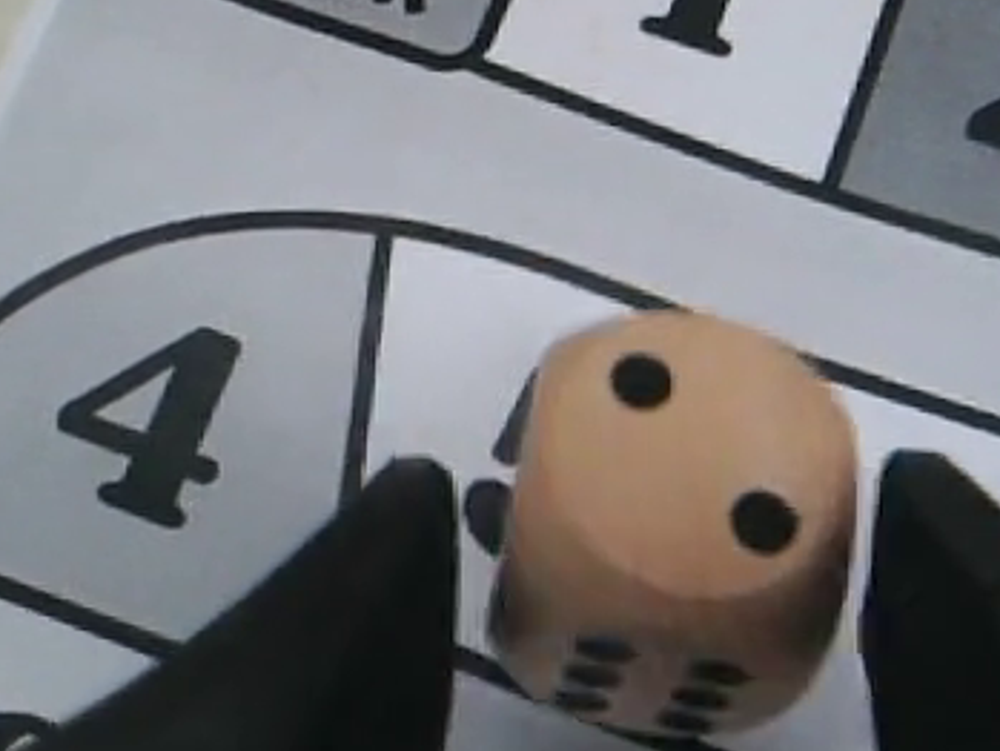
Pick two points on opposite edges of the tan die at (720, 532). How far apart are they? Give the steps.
True span ≈ 2.8 cm
Edges: (508, 497), (853, 554)
Apparent span = sqrt((853 - 508)^2 + (554 - 497)^2) = 350 px
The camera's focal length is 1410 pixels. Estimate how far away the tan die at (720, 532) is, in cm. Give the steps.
Depth = focal length * true span / apparent span = 1410 * 2.8 / 350 = 11.3 cm
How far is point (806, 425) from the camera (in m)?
0.111
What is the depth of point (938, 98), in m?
0.177
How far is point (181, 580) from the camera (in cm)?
16.3
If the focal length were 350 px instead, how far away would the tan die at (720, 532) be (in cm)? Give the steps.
Depth = focal length * true span / apparent span = 350 * 2.8 / 350 = 2.8 cm
